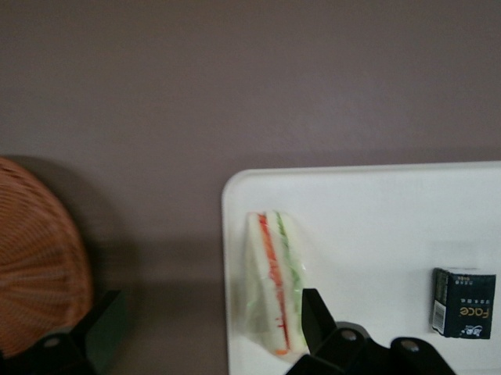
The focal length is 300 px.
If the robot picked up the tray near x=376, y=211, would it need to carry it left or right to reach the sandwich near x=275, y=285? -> left
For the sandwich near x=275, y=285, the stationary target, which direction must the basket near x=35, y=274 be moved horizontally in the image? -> right
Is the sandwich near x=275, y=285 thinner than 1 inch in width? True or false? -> false
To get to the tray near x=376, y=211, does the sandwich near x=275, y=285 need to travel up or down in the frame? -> up
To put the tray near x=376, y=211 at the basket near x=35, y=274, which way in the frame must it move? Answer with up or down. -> down
